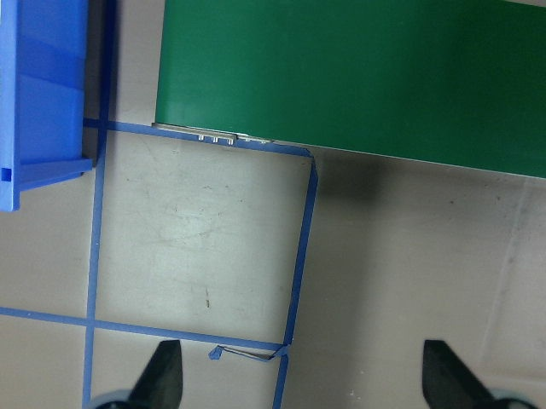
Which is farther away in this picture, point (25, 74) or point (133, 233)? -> Point (133, 233).
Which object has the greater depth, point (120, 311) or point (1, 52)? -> Point (120, 311).
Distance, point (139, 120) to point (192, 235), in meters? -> 0.142 metres.
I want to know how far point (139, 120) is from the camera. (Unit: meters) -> 0.438 metres.
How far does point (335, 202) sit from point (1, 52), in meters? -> 0.336 metres.
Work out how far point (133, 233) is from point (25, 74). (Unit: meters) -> 0.201 metres.
